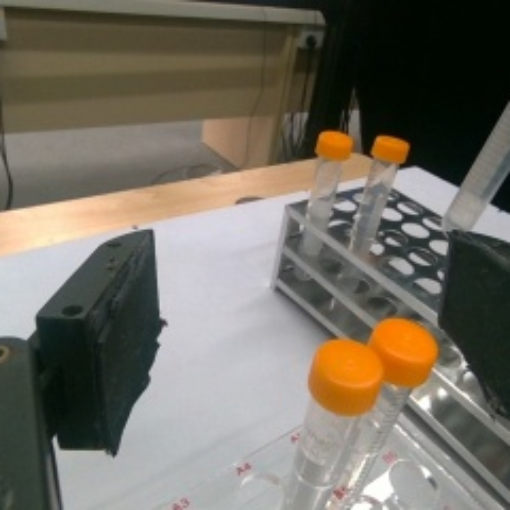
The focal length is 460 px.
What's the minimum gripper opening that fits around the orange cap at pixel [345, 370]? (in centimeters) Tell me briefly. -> Close to 1.9 centimeters.
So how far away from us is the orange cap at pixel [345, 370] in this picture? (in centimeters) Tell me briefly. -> It's roughly 13.1 centimeters from the lens.
